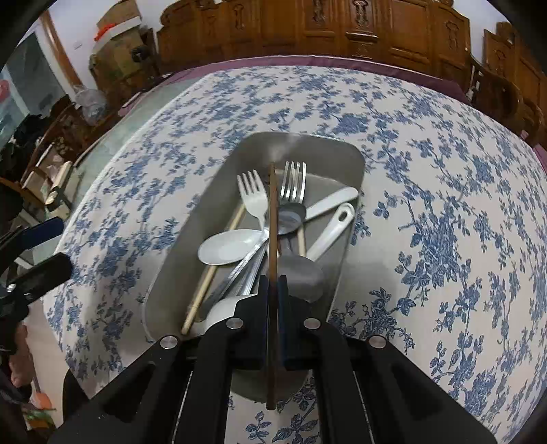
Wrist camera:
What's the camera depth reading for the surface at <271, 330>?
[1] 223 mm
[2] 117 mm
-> 2
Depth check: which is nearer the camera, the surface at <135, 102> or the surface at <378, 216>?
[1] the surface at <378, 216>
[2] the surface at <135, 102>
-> 1
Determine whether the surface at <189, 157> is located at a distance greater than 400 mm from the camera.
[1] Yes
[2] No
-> 2
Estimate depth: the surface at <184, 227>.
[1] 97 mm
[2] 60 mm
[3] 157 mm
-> 3
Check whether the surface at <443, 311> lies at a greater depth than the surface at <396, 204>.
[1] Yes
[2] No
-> 2
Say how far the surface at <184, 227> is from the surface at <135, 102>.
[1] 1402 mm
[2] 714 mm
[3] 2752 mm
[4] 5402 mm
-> 1
